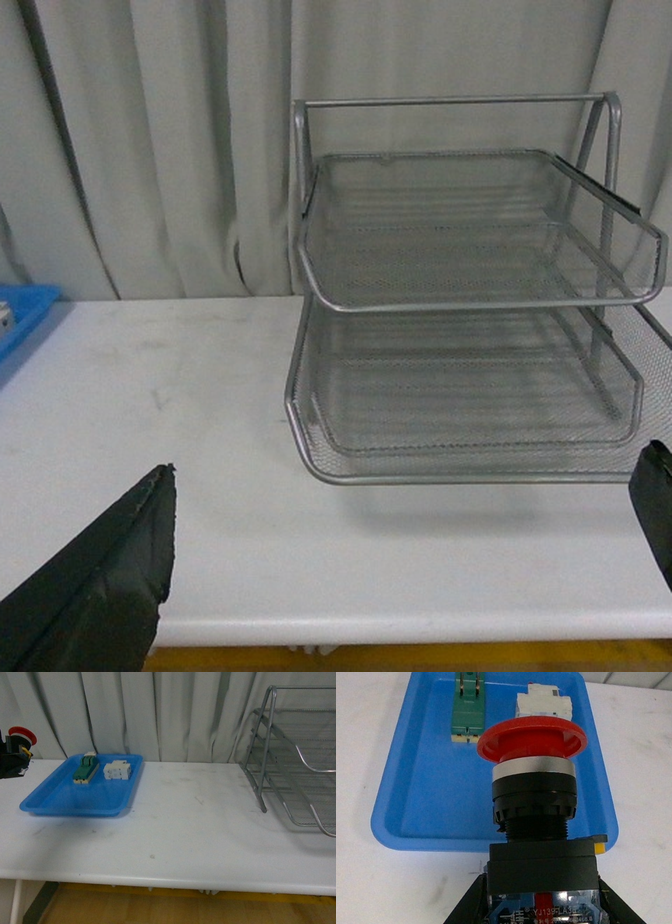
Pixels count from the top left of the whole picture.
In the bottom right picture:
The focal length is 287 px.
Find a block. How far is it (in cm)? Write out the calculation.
Pixel: (544, 703)
Edge pixels: (516, 699), (572, 703)
Size in pixels = √((572 − 516)² + (703 − 699)²) = 56 px
Real size ≈ 7.8 cm
Depth = focal length × real size ÷ size in pixels = 287 × 7.8 ÷ 56 = 40.0 cm
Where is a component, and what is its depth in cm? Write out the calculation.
Pixel: (466, 700)
Edge pixels: (453, 698), (484, 698)
Size in pixels = 484 − 453 = 31 px
Real size ≈ 4.2 cm
Depth = focal length × real size ÷ size in pixels = 287 × 4.2 ÷ 31 = 38.9 cm
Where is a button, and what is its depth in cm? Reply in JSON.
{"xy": [534, 791], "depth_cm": 8.3}
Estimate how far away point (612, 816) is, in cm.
32.1
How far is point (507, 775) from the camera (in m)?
0.086
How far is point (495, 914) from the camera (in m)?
0.078
